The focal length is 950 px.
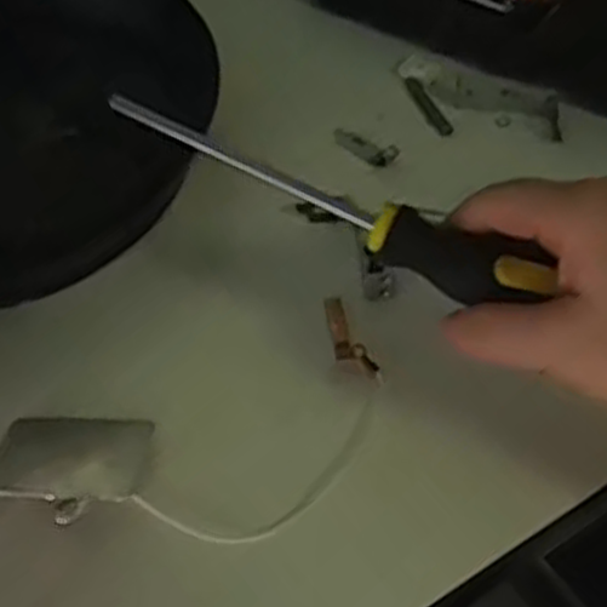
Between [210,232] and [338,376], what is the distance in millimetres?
104

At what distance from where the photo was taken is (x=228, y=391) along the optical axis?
415 mm

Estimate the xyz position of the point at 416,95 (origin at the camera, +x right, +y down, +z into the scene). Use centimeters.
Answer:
(6.2, -11.4, 52.5)

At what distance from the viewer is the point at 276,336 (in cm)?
42.9

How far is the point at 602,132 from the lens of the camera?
1.618 feet

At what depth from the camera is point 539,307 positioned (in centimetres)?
30.4

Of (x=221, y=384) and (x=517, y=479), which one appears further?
(x=221, y=384)

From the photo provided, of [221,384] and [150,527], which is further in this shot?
[221,384]

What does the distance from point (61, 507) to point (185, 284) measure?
12.7cm

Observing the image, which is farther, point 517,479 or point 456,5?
point 456,5

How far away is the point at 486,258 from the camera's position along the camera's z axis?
324 mm

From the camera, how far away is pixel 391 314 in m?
0.420

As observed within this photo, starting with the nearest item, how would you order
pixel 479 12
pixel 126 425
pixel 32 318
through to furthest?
pixel 126 425
pixel 32 318
pixel 479 12

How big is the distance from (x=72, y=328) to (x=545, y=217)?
0.754 ft

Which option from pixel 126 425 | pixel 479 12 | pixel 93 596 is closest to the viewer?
pixel 93 596

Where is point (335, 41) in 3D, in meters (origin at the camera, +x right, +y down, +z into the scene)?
(0.019, -0.151, 0.558)

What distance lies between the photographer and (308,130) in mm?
509

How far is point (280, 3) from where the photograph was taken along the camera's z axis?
0.586m

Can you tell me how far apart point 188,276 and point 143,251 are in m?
0.025

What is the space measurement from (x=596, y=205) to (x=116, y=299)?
238 millimetres

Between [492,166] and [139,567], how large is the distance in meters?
0.256

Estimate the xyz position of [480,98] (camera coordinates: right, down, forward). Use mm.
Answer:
(95, -109, 510)

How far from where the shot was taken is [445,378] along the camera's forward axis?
0.385m
